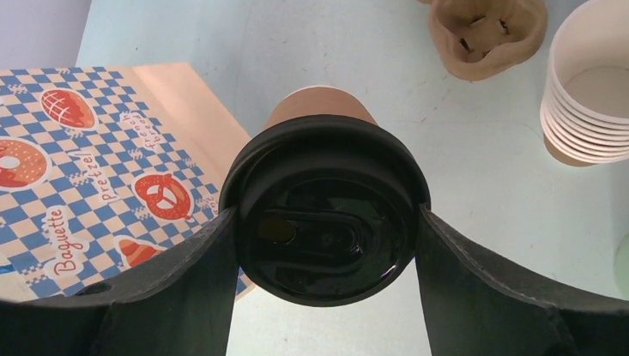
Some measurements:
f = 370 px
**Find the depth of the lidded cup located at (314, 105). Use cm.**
Roughly 16.2 cm from the viewpoint.

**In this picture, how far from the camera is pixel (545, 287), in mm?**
It's about 73 mm away.

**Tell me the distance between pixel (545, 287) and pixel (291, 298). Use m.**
0.098 m or so.

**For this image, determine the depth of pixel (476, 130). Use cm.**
About 42.2 cm from the camera.

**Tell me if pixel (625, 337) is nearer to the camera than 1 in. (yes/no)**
No.

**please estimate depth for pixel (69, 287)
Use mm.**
Somewhere near 254 mm.

